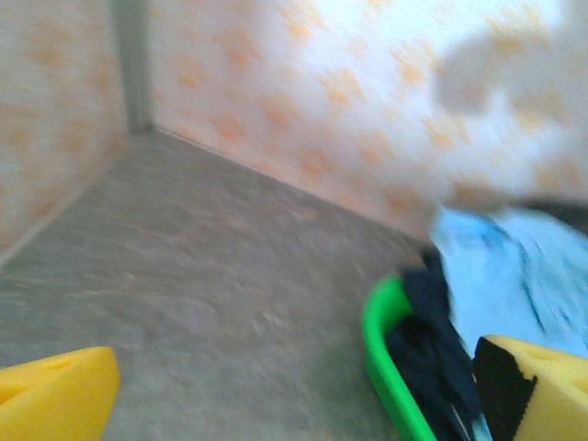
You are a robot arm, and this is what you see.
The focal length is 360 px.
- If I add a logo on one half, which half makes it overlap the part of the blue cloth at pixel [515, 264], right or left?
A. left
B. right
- B
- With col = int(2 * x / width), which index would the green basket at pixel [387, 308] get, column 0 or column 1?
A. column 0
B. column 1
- B
